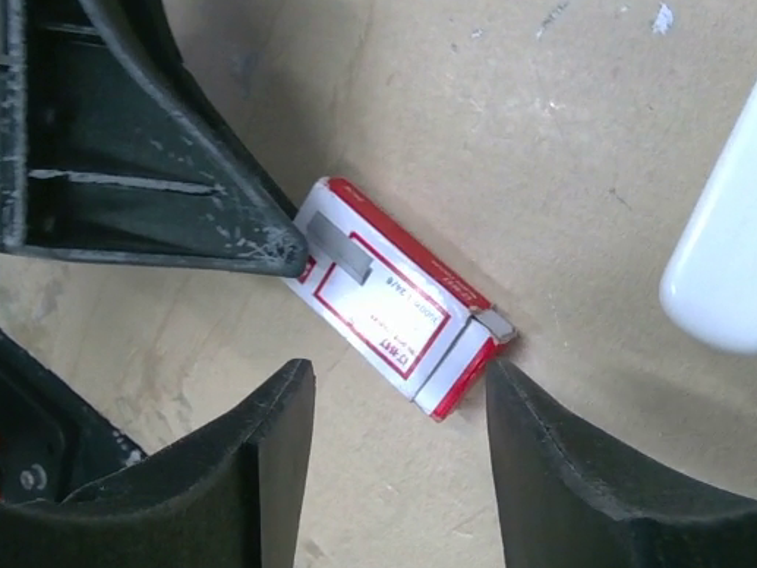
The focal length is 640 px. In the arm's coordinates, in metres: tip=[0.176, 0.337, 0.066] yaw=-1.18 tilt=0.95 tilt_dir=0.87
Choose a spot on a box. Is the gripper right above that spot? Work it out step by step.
Box: pixel (409, 312)
Where the gripper would land: (481, 348)
Gap right in the image ≈ -0.024 m
Gap up in the image ≈ 0.010 m
Image right, in the arm's axes = (cos(yaw), sin(yaw)) = (cos(-1.18), sin(-1.18)) = (0.381, -0.925)
Image up, in the arm's axes = (-sin(yaw), cos(yaw)) = (0.925, 0.381)
Move = gap right × image right + gap up × image up = -0.024 × (0.381, -0.925) + 0.010 × (0.925, 0.381) = (0.000, 0.026) m
Goal = tip + move = (0.176, 0.337) + (0.000, 0.026) = (0.176, 0.363) m
Length of the move = √(0.000² + 0.026²) = 0.026 m
Lined up (within 0.02 m)? 0.026 ≥ 0.02, so no
